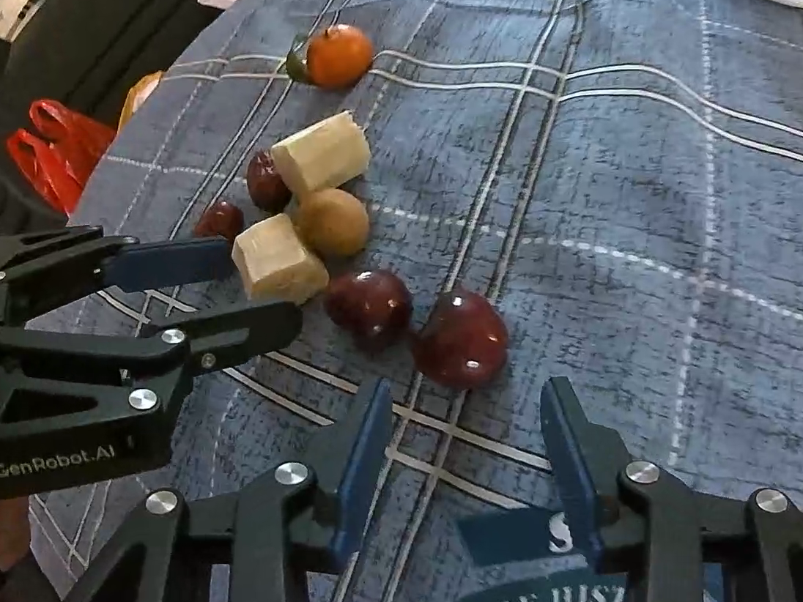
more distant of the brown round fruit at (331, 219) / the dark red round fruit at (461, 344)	The brown round fruit
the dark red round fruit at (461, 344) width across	0.027 m
